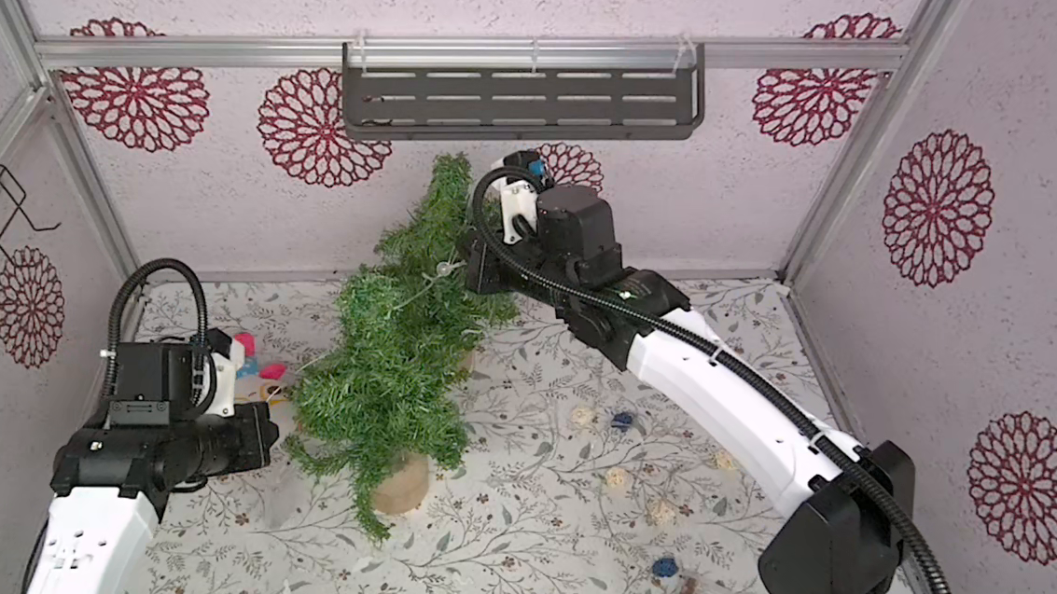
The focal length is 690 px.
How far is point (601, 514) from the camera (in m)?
0.95
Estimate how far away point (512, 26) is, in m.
0.94
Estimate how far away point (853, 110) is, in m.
1.04
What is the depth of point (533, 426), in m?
1.04
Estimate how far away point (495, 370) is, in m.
1.11
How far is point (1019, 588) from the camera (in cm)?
80.9
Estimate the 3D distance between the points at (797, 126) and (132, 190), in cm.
105.6
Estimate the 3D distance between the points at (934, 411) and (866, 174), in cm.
38.3
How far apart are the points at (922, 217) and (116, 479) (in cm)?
105.5
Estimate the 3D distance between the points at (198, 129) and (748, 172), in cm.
87.3
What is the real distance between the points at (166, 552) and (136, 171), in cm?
59.3
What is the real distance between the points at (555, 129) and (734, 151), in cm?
34.5
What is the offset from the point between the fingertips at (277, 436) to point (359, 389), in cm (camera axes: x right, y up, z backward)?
9.7, 5.6, 3.7
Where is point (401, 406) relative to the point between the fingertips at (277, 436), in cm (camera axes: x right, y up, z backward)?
14.3, 4.0, 5.6
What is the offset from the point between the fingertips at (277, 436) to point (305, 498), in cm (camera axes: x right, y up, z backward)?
-0.2, -11.0, -17.9
